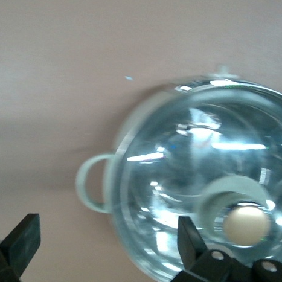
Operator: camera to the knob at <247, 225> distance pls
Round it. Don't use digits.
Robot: nineteen centimetres
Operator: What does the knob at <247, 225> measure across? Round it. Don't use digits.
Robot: four centimetres
